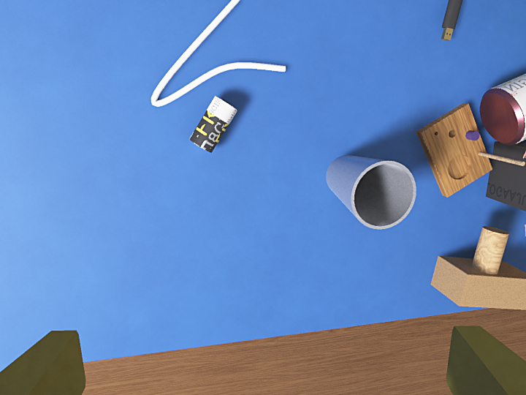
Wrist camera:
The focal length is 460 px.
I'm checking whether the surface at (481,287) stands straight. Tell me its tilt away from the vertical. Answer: 90°
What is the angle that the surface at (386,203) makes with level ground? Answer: 84°
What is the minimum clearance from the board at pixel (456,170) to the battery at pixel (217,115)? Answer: 209 millimetres
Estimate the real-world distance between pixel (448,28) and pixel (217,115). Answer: 266 millimetres
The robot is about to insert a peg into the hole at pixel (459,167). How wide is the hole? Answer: 30 millimetres
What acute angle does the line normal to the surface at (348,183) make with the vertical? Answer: 84°
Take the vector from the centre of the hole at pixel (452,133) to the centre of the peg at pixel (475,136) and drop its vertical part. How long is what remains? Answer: 23 millimetres
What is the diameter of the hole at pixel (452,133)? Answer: 9 millimetres
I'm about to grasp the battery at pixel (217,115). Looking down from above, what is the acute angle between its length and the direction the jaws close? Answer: 56°
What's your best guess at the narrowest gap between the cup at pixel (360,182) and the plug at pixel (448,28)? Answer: 153 millimetres
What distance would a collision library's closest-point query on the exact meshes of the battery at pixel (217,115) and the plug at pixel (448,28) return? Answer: 237 millimetres
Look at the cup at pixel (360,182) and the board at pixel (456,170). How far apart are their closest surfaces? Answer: 71 millimetres
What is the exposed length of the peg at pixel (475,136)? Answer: 10 millimetres
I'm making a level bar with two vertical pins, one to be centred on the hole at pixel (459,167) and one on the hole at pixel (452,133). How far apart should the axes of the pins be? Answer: 41 millimetres
